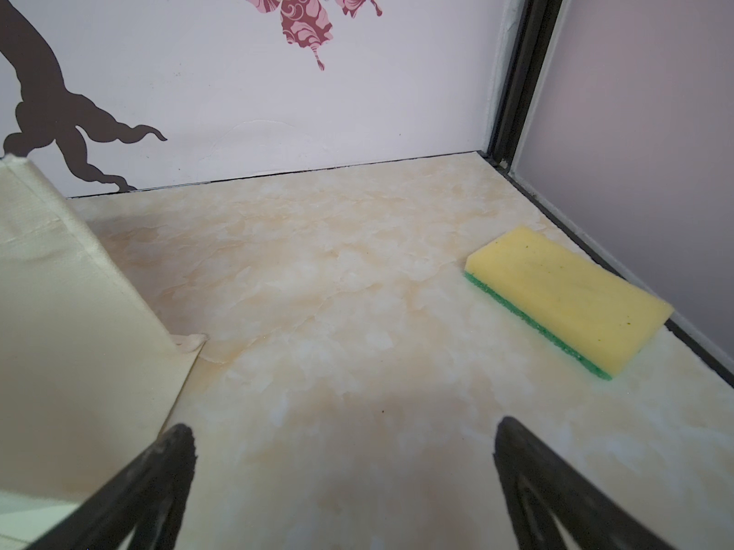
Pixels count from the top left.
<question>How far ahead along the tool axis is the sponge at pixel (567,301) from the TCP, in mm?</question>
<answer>127 millimetres</answer>
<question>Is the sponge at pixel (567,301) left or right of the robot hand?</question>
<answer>Right</answer>
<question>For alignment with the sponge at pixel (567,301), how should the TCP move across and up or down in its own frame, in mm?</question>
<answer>160 millimetres right and 34 millimetres down</answer>
